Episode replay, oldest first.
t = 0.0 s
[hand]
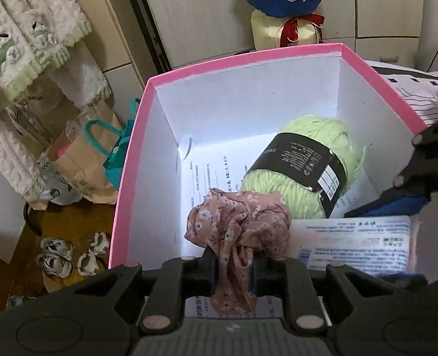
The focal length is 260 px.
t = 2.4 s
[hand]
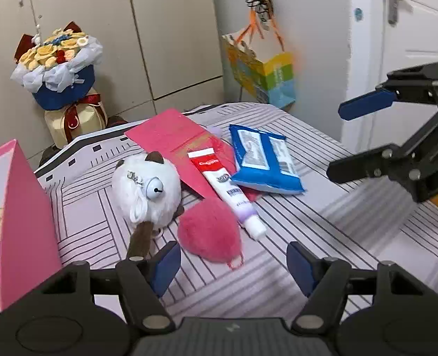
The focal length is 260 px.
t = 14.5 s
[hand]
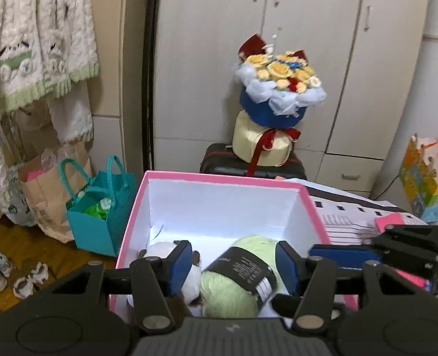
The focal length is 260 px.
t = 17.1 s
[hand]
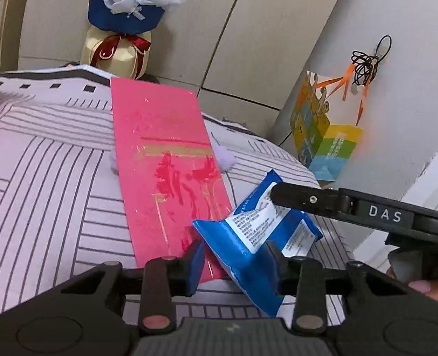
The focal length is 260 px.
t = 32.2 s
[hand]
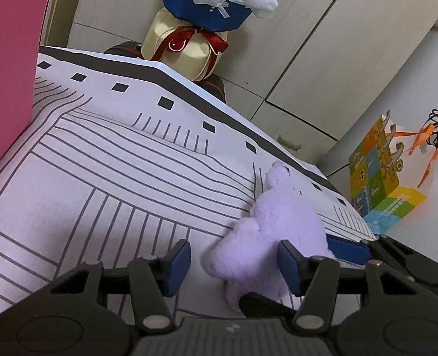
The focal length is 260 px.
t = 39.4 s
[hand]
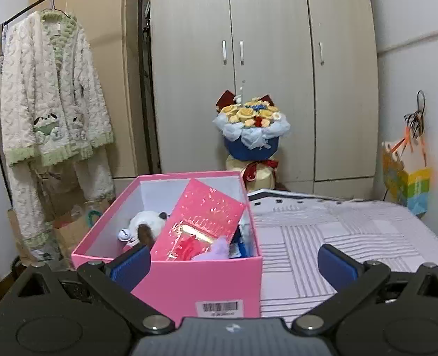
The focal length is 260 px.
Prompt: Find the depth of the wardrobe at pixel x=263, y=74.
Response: 105.0 cm.

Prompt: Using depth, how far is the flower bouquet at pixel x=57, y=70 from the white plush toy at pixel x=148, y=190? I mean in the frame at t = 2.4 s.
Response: 53.5 cm.

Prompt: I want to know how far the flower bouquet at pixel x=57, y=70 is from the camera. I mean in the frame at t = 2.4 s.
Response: 52.5 cm.

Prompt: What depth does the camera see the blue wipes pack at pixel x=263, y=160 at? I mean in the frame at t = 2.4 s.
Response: 28.9 cm.

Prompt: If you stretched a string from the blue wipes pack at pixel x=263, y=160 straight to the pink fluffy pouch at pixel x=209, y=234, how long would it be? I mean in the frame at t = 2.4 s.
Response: 11.3 cm.

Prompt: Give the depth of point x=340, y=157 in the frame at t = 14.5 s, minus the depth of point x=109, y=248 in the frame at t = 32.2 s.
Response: 92.3 cm.

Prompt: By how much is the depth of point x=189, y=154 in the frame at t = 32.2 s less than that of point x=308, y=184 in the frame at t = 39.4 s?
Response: 96.7 cm.

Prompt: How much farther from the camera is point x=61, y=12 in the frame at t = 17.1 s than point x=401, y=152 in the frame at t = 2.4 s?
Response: 47.9 cm.

